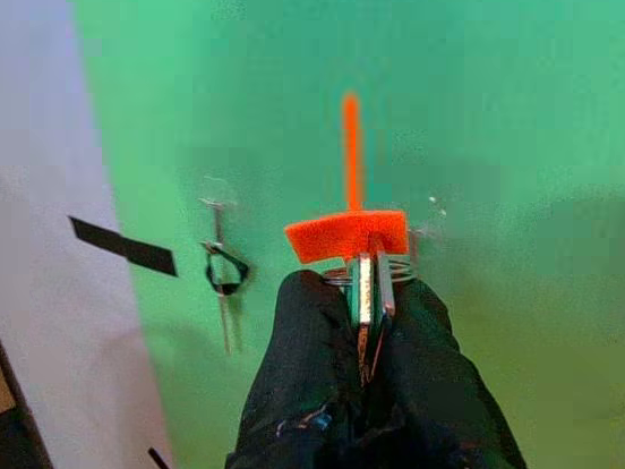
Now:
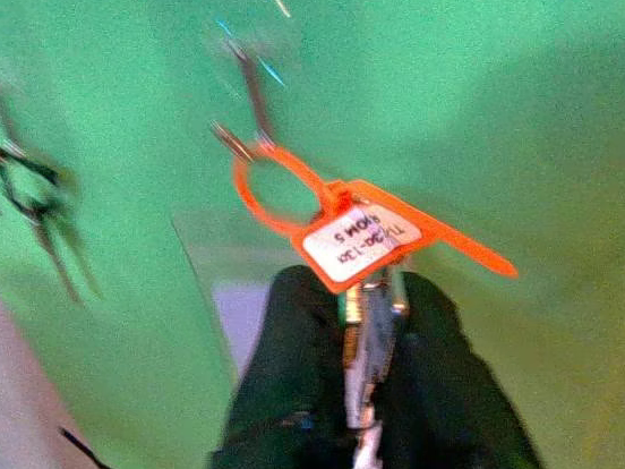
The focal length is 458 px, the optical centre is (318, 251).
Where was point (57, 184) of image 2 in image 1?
[241, 272]
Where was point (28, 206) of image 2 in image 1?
[218, 283]
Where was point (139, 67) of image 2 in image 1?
hidden
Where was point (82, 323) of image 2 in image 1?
[216, 368]
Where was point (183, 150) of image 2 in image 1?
hidden
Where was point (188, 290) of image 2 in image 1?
hidden
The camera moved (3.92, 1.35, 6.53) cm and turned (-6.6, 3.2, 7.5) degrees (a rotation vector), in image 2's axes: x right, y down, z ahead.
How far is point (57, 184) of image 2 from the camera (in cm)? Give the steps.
Same point in image 1: (241, 272)
Lens distortion: small
With the camera's turn undone = (241, 272) rotated by (6.6, -3.2, -7.5) degrees = (214, 231)
Disparity in x = 214 - 57 = 157 px
Pixels from centre = 214 - 318 = -104 px
Depth = (focal length · move right - pixels from centre · move ahead) / disparity = (458 · 3.92 - (-104) · 6.53) / 157 = (1795.36 - (-679.12)) / 157 = 2474.48 / 157 = 15.8 cm
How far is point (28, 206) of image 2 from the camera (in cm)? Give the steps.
Same point in image 1: (218, 283)
Lens distortion: small
With the camera's turn undone = (218, 283) rotated by (6.6, -3.2, -7.5) degrees = (193, 245)
Disparity in x = 193 - 28 = 165 px
Pixels from centre = 193 - 318 = -125 px
Depth = (focal length · move right - pixels from centre · move ahead) / disparity = (458 · 3.92 - (-125) · 6.53) / 165 = (1795.36 - (-816.25)) / 165 = 2611.61 / 165 = 15.8 cm
